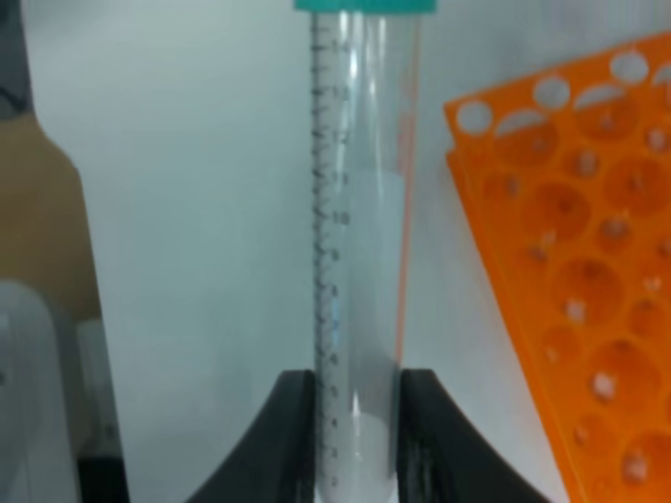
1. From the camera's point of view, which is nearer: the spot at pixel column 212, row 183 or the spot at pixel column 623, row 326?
The spot at pixel column 623, row 326
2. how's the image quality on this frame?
The image is soft and blurry overall.
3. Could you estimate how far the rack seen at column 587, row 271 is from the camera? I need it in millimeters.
Roughly 279 mm
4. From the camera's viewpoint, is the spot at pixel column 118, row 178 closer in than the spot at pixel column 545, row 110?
No
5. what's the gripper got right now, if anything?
It's holding a clear graduated tube upright in the frame between its dark fingers.
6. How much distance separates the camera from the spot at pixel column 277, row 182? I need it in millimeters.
Roughly 369 mm
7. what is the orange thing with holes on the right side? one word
Rack
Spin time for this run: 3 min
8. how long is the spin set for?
3 min
